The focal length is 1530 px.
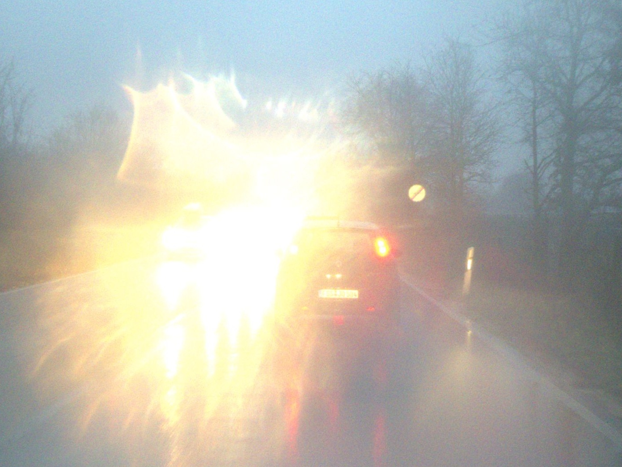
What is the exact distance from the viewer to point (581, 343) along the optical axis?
59.9 feet

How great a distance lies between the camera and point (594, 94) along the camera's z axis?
37973mm

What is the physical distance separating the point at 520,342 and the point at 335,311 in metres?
2.50

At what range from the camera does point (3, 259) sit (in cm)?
2912

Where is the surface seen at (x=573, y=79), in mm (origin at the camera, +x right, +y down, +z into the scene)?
(6518, -3798, 37946)

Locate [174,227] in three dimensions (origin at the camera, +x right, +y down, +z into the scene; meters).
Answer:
(-4.48, -0.21, 50.27)

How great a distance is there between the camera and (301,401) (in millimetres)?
19183

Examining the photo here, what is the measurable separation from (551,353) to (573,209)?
2209cm

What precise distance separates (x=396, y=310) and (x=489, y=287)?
10273 mm

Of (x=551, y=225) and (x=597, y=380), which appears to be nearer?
(x=597, y=380)

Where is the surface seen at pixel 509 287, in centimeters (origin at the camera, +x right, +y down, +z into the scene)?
(378, 101, 2911)

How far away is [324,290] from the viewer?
19206 millimetres

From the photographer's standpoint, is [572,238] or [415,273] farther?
[572,238]

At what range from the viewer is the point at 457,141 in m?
52.1

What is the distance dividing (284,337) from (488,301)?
10.5 metres

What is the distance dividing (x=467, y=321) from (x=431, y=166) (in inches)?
924

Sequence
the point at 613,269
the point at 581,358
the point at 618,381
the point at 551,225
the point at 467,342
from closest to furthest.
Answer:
the point at 618,381 < the point at 581,358 < the point at 467,342 < the point at 613,269 < the point at 551,225

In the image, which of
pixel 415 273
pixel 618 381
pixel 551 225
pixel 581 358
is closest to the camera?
pixel 618 381

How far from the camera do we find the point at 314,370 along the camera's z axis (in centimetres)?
1914

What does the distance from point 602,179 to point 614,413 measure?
25.4 meters

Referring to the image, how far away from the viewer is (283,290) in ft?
62.6

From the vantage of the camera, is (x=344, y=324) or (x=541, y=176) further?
(x=541, y=176)

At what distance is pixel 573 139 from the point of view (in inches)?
1507
